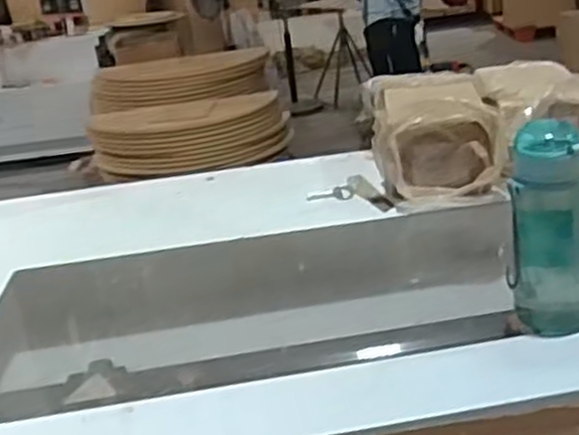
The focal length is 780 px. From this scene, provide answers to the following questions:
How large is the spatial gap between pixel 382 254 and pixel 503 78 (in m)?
0.303

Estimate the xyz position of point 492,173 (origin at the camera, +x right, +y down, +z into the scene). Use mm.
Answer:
(271, -59, 1029)

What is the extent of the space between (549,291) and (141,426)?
1.285ft

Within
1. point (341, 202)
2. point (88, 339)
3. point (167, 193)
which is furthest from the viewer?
point (167, 193)

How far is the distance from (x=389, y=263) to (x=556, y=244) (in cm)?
30.0

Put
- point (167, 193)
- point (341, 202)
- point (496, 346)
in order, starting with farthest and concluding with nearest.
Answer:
point (167, 193) > point (341, 202) > point (496, 346)

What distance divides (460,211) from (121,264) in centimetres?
46.1

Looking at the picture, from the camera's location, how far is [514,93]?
1.059 meters

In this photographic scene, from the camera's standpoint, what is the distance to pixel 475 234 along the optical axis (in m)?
1.083

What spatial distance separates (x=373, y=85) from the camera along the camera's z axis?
123.3 centimetres

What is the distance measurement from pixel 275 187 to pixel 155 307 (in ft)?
0.935

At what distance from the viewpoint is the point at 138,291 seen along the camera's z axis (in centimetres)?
98.4

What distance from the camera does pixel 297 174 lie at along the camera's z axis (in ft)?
4.006

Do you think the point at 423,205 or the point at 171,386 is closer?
the point at 171,386

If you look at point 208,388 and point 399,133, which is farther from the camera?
point 399,133

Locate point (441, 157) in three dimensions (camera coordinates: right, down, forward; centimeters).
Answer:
(20.7, -8.2, 104.9)

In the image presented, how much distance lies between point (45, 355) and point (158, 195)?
0.350 metres

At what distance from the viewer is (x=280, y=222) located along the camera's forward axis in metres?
1.079

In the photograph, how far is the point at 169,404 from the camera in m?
0.743

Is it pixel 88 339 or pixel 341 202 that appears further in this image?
pixel 341 202

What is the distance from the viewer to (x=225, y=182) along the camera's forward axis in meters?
1.242

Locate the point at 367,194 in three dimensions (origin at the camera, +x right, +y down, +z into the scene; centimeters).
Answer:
(11.2, -3.3, 111.0)

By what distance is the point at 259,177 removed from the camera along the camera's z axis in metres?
1.234
